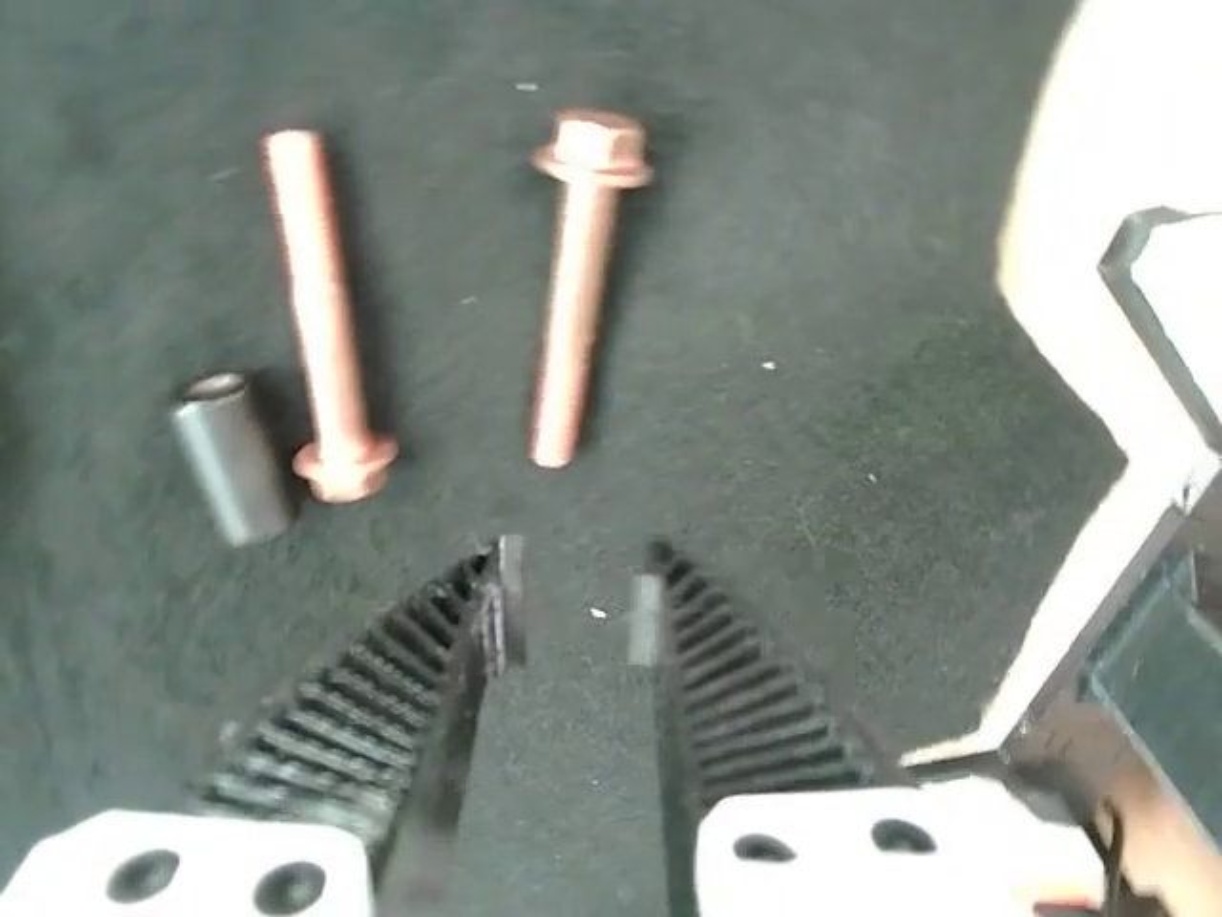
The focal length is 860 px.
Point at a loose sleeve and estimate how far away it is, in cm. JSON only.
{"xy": [235, 461], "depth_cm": 18.7}
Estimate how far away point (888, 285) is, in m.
0.17
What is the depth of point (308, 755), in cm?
8.5
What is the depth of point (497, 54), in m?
0.15
